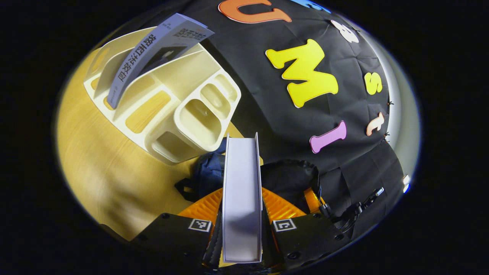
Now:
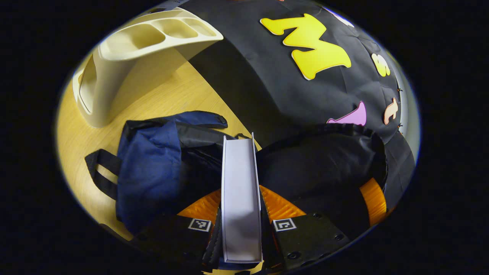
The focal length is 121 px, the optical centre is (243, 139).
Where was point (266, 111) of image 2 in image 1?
[264, 131]
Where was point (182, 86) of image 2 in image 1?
hidden
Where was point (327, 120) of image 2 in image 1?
[311, 137]
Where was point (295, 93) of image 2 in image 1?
[286, 119]
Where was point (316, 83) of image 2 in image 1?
[304, 110]
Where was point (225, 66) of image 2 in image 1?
hidden
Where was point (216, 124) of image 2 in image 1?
hidden
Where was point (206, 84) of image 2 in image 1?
hidden
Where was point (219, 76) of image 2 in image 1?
hidden
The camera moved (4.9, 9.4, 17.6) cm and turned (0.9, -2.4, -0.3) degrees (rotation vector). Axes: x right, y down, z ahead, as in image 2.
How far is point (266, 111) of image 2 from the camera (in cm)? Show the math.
Same point in image 1: (264, 131)
Lens distortion: too large to triangulate
Estimated depth ~ 47.7 cm
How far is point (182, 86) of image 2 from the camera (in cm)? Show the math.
Same point in image 1: hidden, so can't triangulate
Estimated depth ~ 27.8 cm
